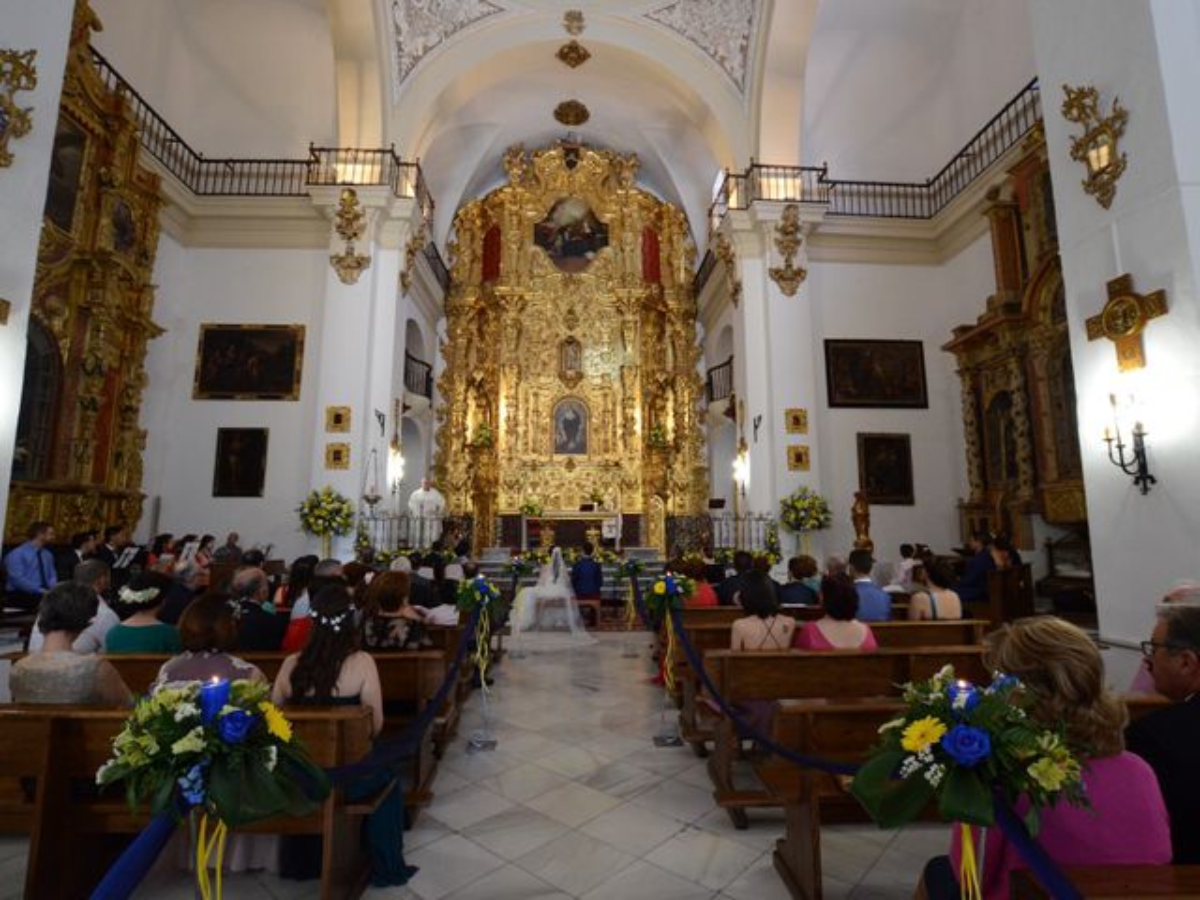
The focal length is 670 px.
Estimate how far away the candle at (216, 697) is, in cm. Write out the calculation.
Opposite edges: (215, 677), (209, 723)
Actual size ≈ 12.1 cm
Apparent size = sqrt((215 - 209)^2 + (723 - 677)^2) = 46 px
Depth = focal length * actual size / apparent size = 670 * 12.1 / 46 = 176.2 cm
